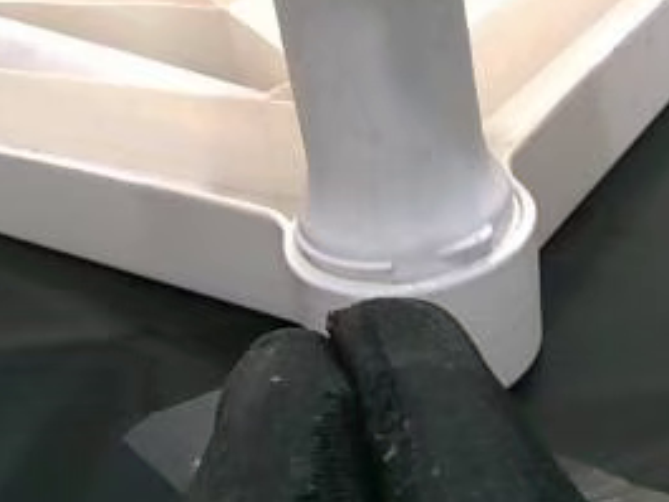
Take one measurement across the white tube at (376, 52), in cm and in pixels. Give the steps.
True size ≈ 3.5 cm
Endpoints: (288, 67), (468, 37)
Size in the image = √((468 - 288)² + (67 - 37)²) = 182 px
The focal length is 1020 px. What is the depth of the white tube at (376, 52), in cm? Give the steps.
Depth = focal length · true size / size in the image = 1020 · 3.5 / 182 = 19.6 cm
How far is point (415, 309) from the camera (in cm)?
9.4
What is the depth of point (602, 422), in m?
0.20
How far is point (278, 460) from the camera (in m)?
0.07
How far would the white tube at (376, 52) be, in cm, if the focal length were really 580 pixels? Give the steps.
Depth = focal length · true size / size in the image = 580 · 3.5 / 182 = 11.2 cm
